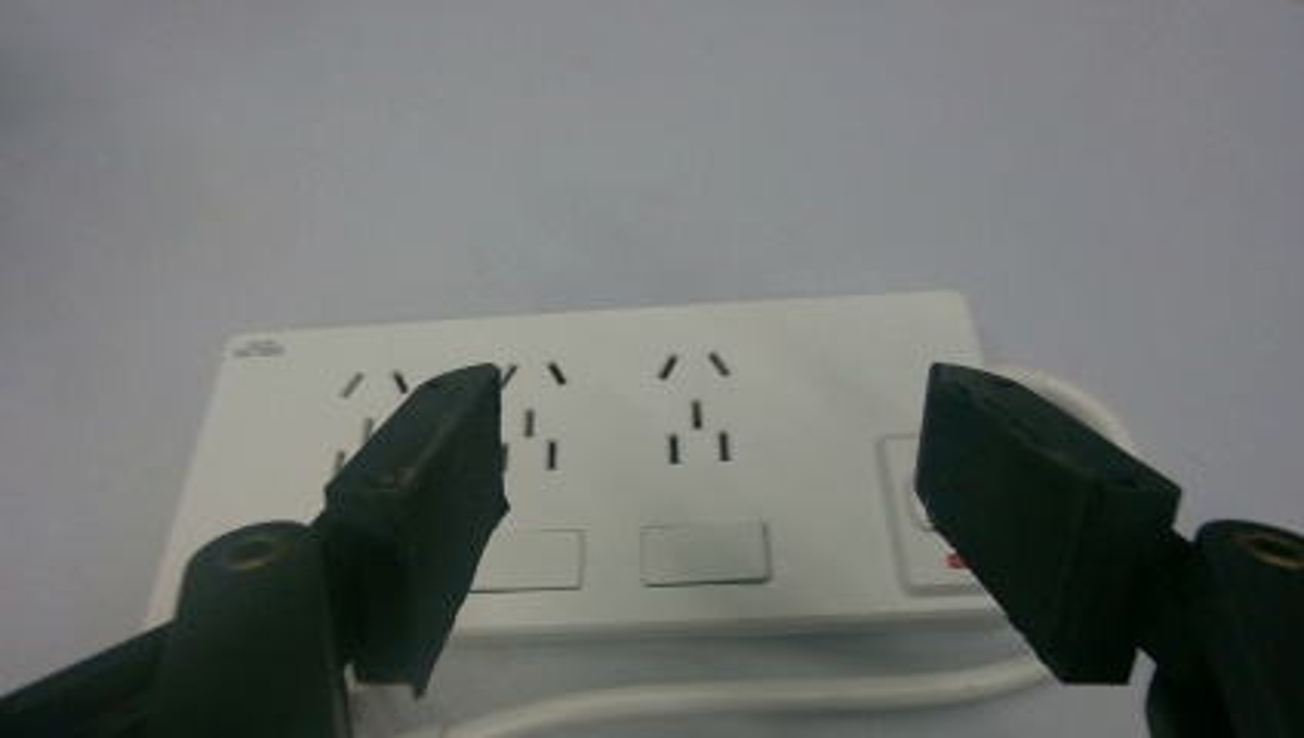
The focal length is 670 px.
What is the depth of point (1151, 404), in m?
0.190
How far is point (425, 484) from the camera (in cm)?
7.3
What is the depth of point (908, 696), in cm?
15.4
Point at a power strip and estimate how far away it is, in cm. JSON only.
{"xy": [711, 422], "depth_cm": 17.2}
